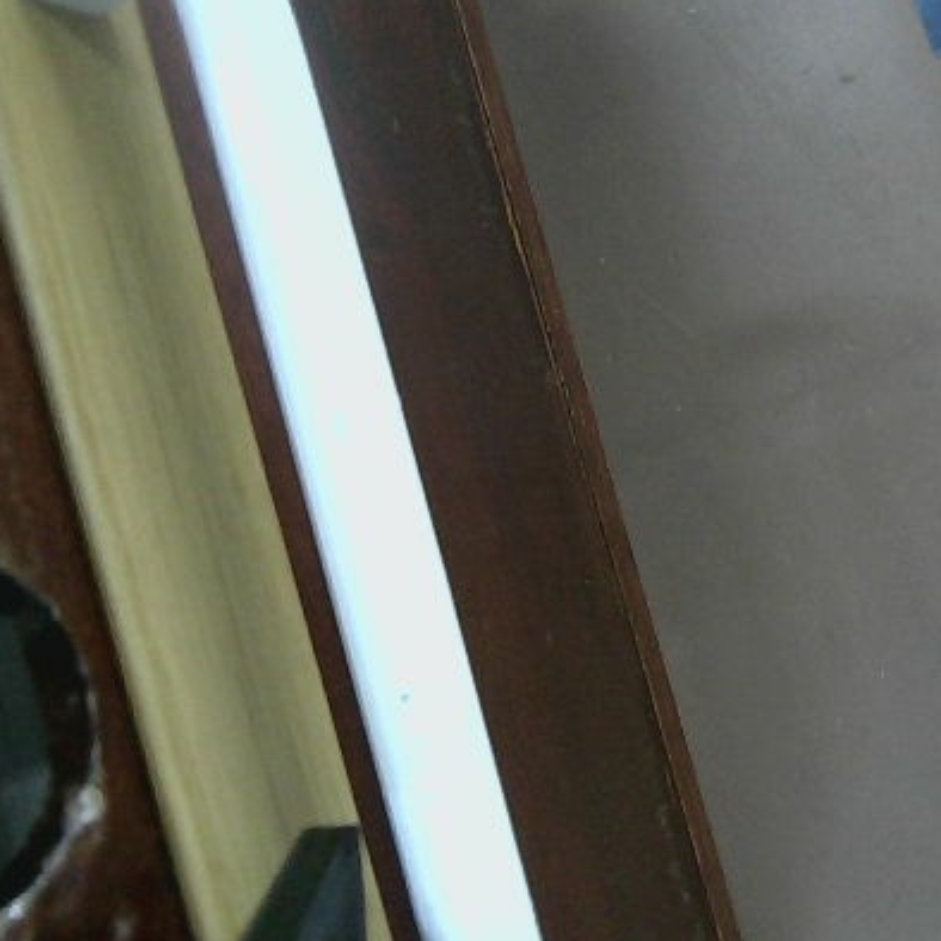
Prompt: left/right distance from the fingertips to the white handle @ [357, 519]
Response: left 1.5 inches

